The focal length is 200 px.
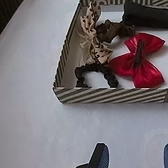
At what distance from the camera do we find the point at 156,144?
0.219 metres

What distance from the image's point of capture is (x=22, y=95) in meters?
0.304

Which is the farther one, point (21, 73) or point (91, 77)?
point (21, 73)

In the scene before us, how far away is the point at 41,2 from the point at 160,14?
29.3 centimetres

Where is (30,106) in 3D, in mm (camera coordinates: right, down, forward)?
(-81, 32, 288)

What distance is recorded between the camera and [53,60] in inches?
13.18

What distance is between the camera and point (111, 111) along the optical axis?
0.258m

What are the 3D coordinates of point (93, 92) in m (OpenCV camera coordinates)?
(0.011, 0.011, 0.247)

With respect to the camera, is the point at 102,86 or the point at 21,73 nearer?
the point at 102,86

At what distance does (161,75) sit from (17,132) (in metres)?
0.227

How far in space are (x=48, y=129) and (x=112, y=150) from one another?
9.0cm

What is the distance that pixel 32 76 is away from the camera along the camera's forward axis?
322 millimetres

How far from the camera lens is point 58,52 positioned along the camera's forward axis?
344 millimetres

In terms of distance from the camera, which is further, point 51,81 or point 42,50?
point 42,50

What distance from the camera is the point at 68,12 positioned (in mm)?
415

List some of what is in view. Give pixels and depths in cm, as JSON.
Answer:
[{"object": "red bow", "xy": [140, 59], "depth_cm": 28.1}, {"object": "striped tray", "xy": [162, 95], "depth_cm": 23.4}, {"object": "leopard bow", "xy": [92, 33], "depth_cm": 32.8}]

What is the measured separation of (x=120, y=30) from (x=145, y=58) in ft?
0.235

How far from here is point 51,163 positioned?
0.232 metres
